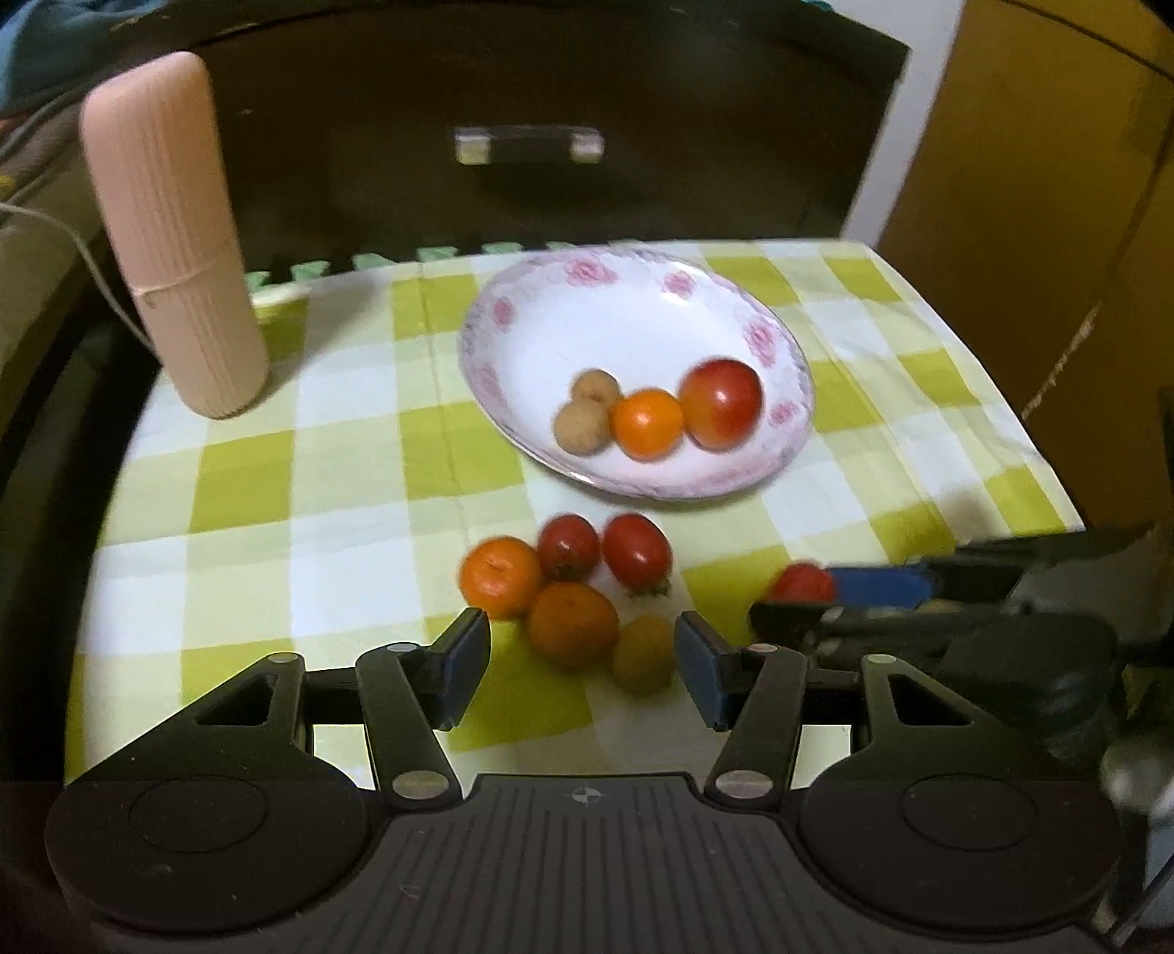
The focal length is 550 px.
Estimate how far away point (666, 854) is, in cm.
4.9
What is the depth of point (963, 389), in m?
0.331
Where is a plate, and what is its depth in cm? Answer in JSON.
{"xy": [642, 316], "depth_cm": 31.5}
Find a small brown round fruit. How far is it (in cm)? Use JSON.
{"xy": [580, 425], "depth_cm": 23.8}
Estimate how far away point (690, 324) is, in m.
0.315
